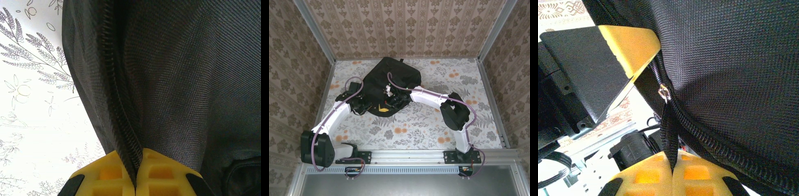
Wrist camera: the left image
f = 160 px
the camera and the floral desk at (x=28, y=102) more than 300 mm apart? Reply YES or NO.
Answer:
NO
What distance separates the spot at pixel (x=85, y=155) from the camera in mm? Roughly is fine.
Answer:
about 187 mm
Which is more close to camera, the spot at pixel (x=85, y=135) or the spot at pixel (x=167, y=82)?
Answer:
the spot at pixel (x=167, y=82)
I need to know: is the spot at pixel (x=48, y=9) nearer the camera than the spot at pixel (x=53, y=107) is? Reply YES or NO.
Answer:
YES
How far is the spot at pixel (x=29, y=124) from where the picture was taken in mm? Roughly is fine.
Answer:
about 153 mm
